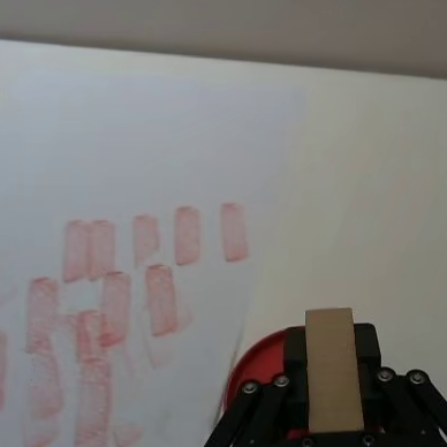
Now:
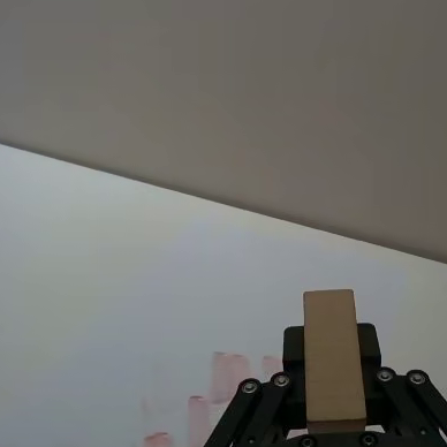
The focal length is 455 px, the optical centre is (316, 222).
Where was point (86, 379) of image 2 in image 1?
out of view
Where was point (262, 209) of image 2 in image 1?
[135, 45]
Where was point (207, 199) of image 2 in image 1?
[65, 46]
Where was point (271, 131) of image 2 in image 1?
out of view
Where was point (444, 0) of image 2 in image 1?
out of view
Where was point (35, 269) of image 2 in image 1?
out of view
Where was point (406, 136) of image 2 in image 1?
out of view
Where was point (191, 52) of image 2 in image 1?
out of view
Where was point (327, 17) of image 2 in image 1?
out of view
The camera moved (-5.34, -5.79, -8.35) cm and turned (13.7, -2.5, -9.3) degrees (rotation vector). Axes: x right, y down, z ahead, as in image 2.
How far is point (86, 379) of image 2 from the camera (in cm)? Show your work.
Same point in image 1: out of view, so can't triangulate
Depth: about 30.3 cm
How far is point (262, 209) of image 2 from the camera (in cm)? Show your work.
Same point in image 1: (135, 45)
Lens distortion: small
With the camera's turn undone = (135, 45) rotated by (-13.7, 2.5, 9.3) degrees = (189, 140)
Shift in x = 189 - 262 = -73 px
Pixels from centre = 189 - 316 = -127 px
Depth = (focal length * move right - pixels from centre * move ahead) / shift = (455 * (-5.34) - (-127) * (-8.35)) / (-73) = (-2429.7 - 1060.45) / (-73) = -3490.15 / (-73) = 47.8 cm
